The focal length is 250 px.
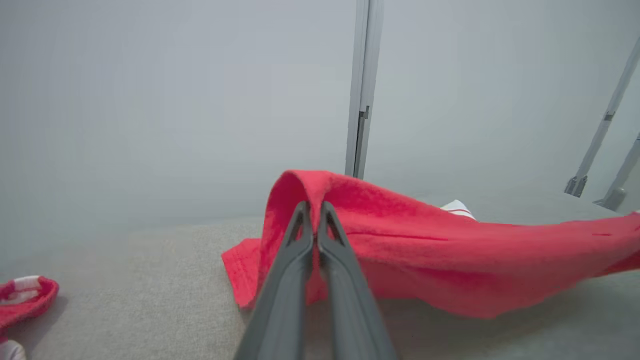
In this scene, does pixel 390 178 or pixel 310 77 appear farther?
pixel 390 178

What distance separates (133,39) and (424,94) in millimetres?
711

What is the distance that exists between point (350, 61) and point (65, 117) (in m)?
0.648

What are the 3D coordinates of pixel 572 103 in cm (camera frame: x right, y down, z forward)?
(89.9, -31.3, 82.0)

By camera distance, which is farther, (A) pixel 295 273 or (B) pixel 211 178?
(B) pixel 211 178

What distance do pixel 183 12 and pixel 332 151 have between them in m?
0.453

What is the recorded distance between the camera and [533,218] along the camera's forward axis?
41.1 cm

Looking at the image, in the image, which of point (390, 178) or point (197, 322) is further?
point (390, 178)

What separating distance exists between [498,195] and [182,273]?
0.593m

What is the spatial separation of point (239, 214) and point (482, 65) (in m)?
0.825

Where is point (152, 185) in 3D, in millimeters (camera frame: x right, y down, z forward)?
(-417, -13, 600)

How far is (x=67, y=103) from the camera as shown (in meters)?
0.483

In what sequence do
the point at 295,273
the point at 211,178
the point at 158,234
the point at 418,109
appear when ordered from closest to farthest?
the point at 295,273, the point at 158,234, the point at 211,178, the point at 418,109

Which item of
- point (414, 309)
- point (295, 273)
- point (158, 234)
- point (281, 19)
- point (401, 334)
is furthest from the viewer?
point (281, 19)

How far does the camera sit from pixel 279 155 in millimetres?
656

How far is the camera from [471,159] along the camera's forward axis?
2.715 feet

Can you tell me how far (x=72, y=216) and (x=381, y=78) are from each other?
2.831 feet

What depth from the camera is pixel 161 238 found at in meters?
0.357

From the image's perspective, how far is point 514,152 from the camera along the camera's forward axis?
33.73 inches

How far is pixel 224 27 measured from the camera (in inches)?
20.00

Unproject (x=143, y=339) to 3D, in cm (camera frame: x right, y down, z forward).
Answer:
(-15.7, 13.3, 21.0)

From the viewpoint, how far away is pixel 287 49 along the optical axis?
0.557 m

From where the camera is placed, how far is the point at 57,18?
42.1 cm
